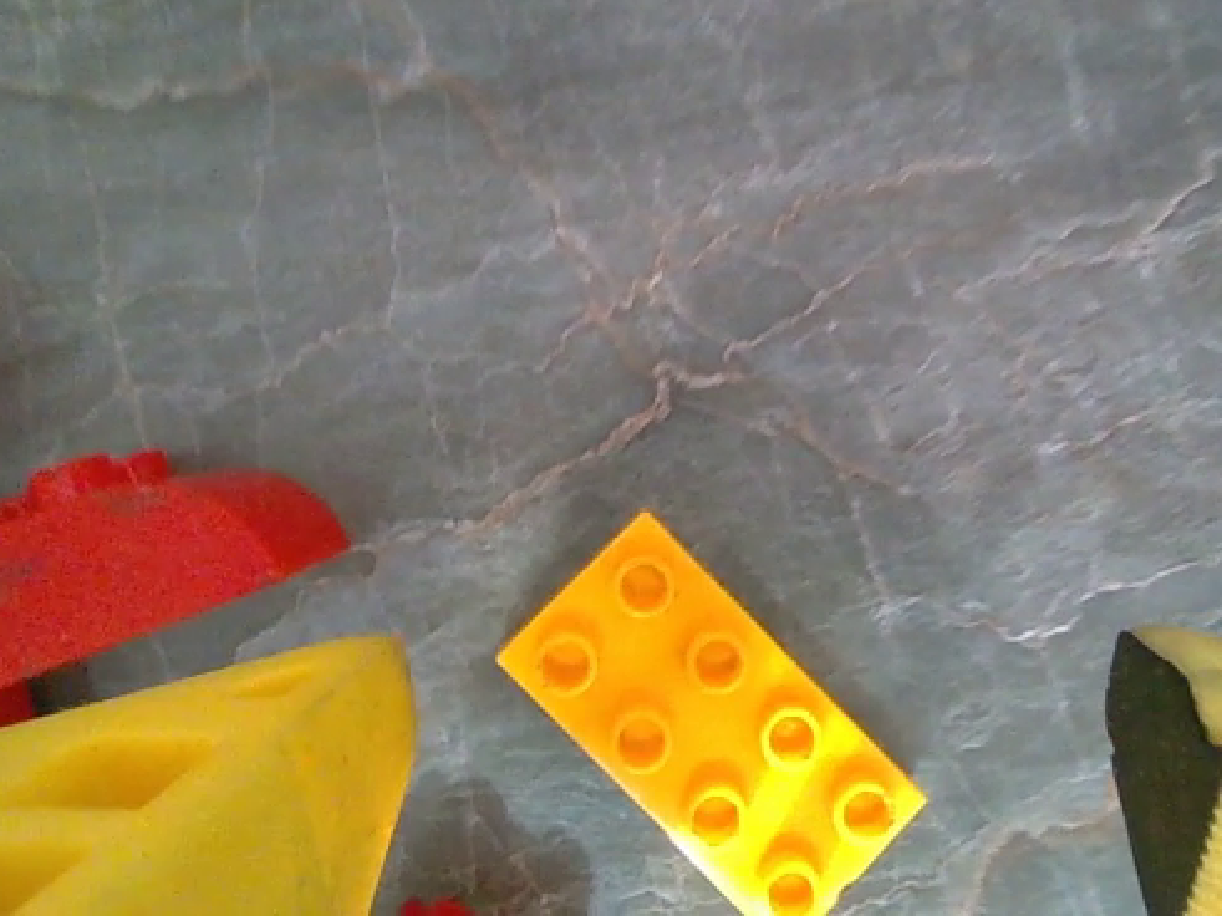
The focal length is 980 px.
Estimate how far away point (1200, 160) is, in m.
0.18
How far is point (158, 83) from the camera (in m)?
0.16
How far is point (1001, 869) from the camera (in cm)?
16.1
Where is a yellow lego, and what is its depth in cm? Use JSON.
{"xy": [640, 660], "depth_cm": 14.8}
